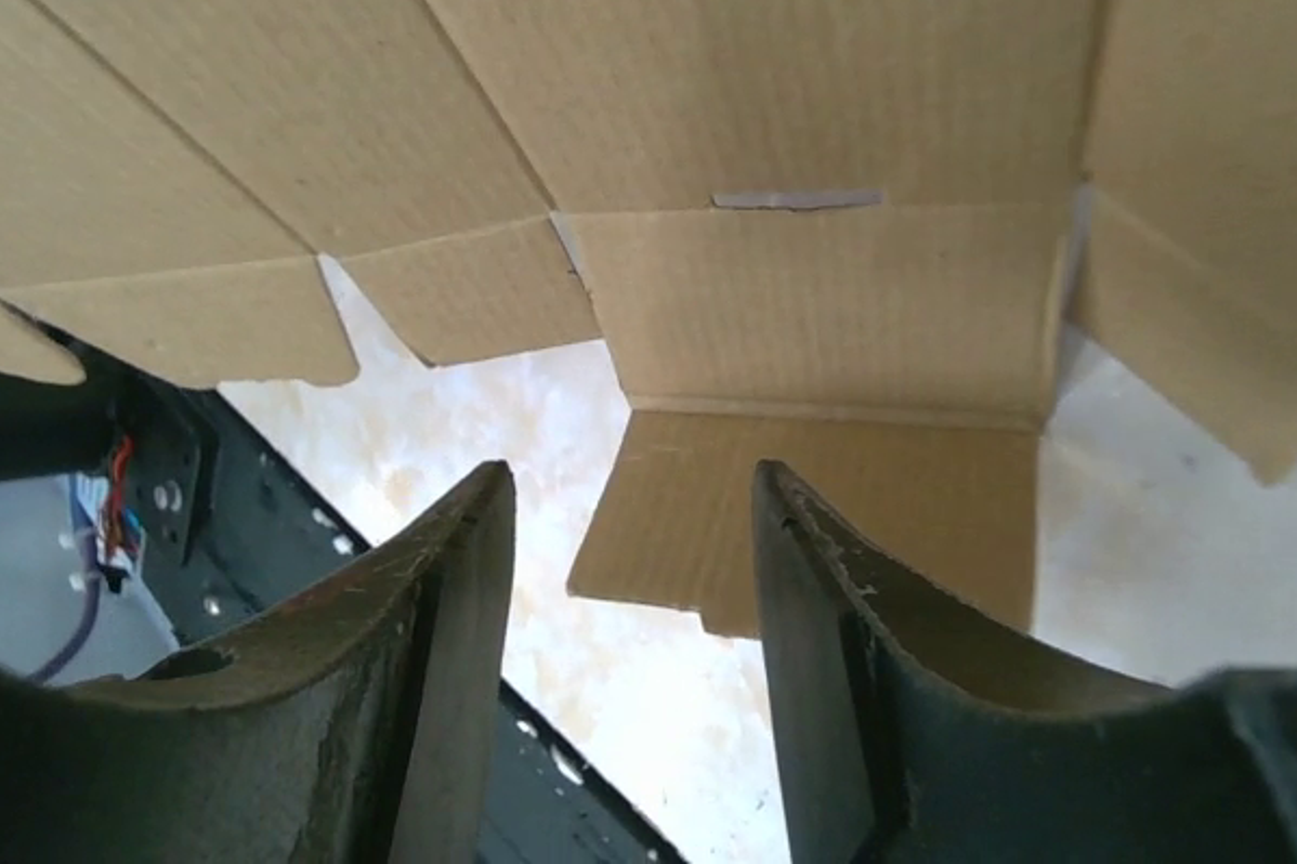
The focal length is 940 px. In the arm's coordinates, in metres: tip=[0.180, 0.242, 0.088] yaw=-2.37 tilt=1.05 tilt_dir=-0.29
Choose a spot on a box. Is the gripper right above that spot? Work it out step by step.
Box: pixel (693, 94)
Where the gripper would land: (831, 447)
Gap right in the picture ≈ 0.018 m, after correcting for the viewing angle (in raw pixels, the point is left of the landing spot)
Gap up in the picture ≈ 0.057 m
Picture right, in the arm's axes = (cos(yaw), sin(yaw)) = (cos(-2.37), sin(-2.37)) = (-0.717, -0.697)
Picture up, in the arm's axes = (-sin(yaw), cos(yaw)) = (0.697, -0.717)
Move = gap right * picture right + gap up * picture up = 0.018 * (-0.717, -0.697) + 0.057 * (0.697, -0.717) = (0.027, -0.053) m
New position = tip + move = (0.180, 0.242) + (0.027, -0.053) = (0.207, 0.189) m
Distance to move = sqrt(0.027^2 + (-0.053)^2) = 0.059 m
Lined up (within 0.02 m)? 0.059 >= 0.02, so no
